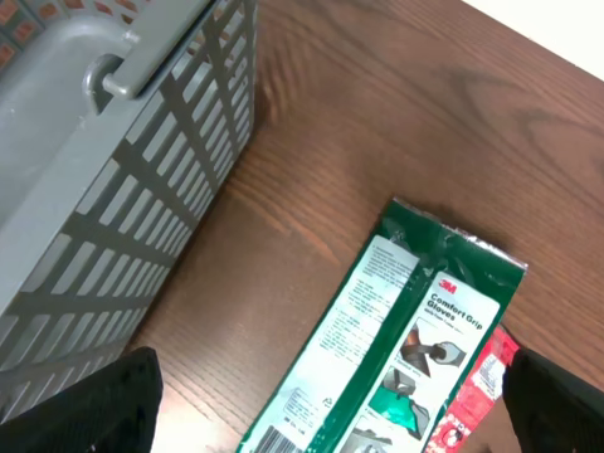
[request] Is pixel (268, 215) or pixel (515, 376) the nearer one?
[reply] Pixel (515, 376) sits closer.
[request] Looking at this photo, is pixel (540, 422) farther from the camera than pixel (514, 195)?
[reply] no
[request] Work out how much farther pixel (285, 19) lies from the camera than pixel (282, 318) does.
[reply] About 69 mm.
[request] Estimate depth: pixel (393, 167).
[reply] Pixel (393, 167) sits about 429 mm away.
[request] Estimate the distance that separates pixel (515, 376) and pixel (540, 422).
[reply] Roughly 11 mm in a straight line.
